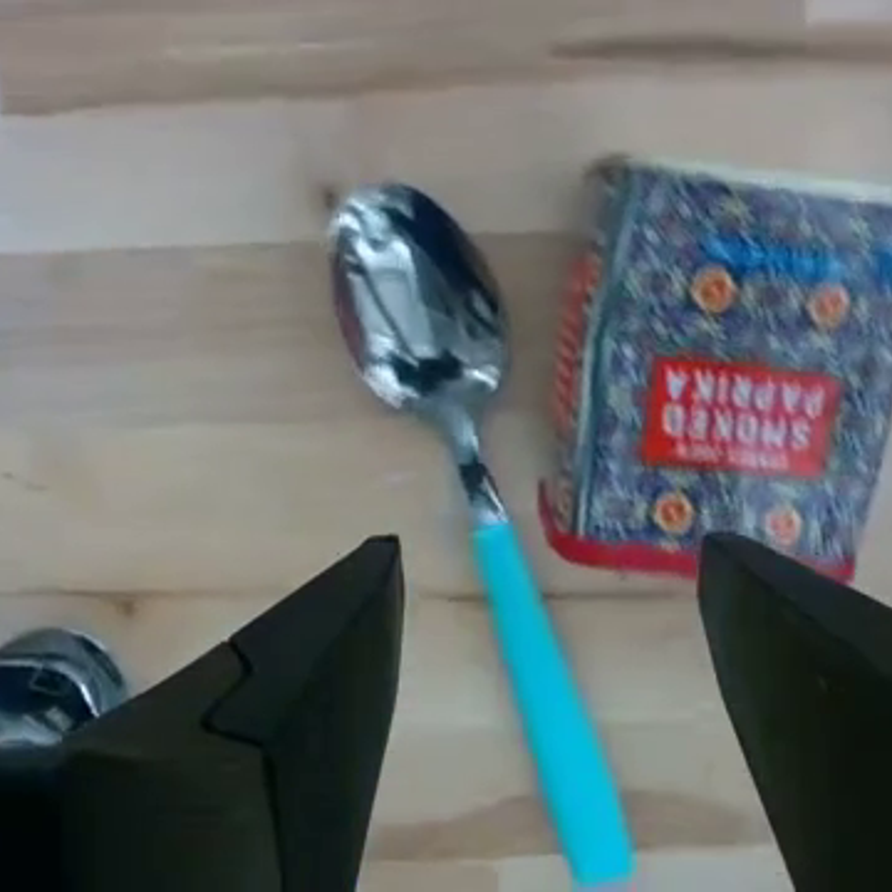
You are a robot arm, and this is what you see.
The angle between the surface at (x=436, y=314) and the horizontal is 17°.
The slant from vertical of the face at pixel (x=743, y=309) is 87°.
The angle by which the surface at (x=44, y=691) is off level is 11°.
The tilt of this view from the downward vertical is 15°.
